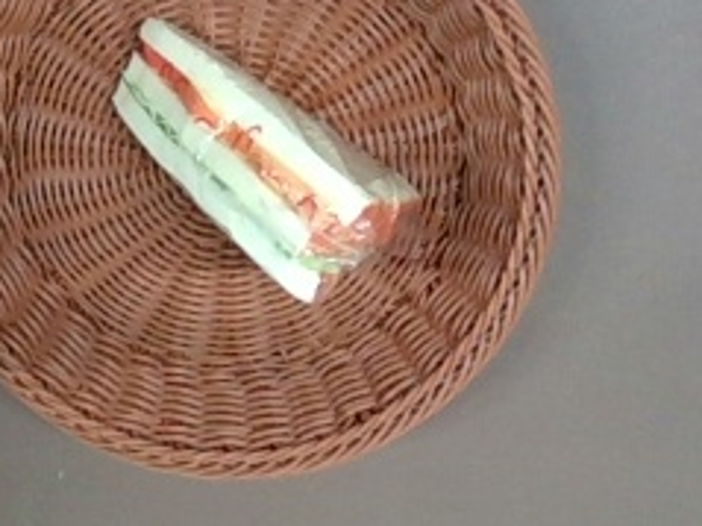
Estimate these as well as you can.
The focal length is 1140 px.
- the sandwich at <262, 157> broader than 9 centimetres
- no
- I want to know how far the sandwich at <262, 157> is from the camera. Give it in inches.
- Its depth is about 18.0 inches.
